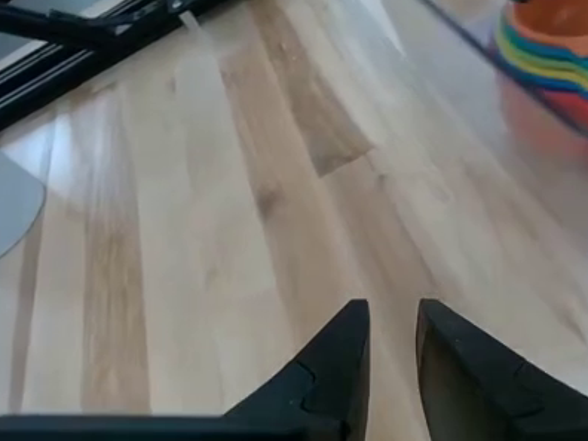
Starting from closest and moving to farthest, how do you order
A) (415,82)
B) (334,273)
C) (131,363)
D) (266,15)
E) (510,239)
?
(510,239) < (334,273) < (131,363) < (415,82) < (266,15)

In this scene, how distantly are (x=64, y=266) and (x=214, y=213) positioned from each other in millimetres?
124

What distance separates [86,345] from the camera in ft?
1.01

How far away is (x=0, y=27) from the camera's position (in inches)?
18.92

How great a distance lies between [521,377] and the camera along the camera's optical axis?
0.07 meters

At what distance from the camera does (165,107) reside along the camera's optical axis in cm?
43.6

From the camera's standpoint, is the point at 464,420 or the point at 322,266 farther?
the point at 322,266

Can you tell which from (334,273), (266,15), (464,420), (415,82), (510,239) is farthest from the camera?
(266,15)

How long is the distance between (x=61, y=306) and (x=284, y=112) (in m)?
0.20

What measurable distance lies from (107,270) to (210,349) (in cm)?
11.5

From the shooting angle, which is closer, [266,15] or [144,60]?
[266,15]

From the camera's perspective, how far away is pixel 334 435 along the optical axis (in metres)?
0.05

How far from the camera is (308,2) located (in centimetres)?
43.9

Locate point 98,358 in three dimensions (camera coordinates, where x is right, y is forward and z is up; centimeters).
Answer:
(-11.5, 29.8, -8.3)

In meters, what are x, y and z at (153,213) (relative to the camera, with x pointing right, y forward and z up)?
(-0.098, 0.357, 0.005)

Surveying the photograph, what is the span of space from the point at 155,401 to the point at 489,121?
24.3cm

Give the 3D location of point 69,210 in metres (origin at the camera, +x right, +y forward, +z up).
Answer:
(-0.177, 0.406, 0.008)

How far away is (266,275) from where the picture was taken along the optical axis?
0.28 m

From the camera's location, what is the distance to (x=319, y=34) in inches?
15.77

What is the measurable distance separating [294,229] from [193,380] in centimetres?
10.1

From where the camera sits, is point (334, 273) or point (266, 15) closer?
point (334, 273)

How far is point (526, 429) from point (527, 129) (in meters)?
0.24

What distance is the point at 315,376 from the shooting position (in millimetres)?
69
